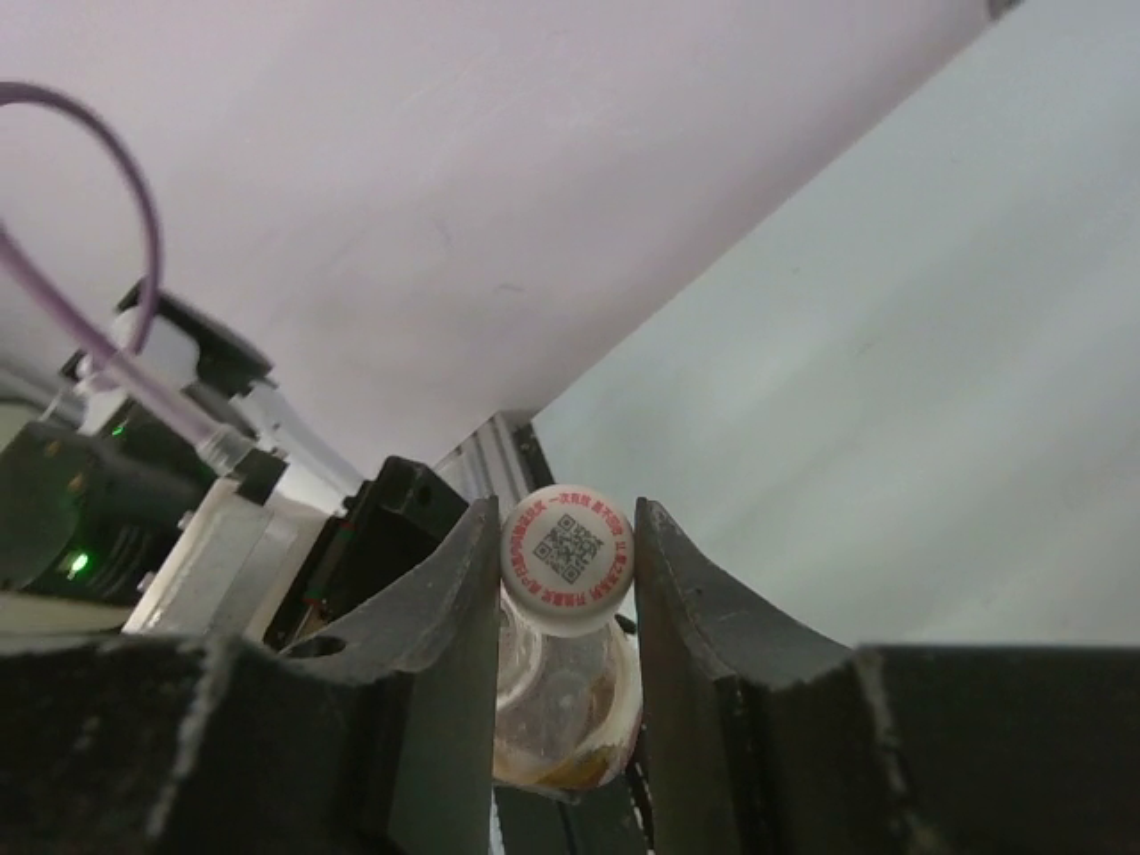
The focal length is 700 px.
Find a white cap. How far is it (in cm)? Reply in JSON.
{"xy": [567, 538], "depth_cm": 13.9}
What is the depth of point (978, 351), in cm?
52.0
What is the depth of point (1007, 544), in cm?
43.3
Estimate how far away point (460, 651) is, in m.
0.081
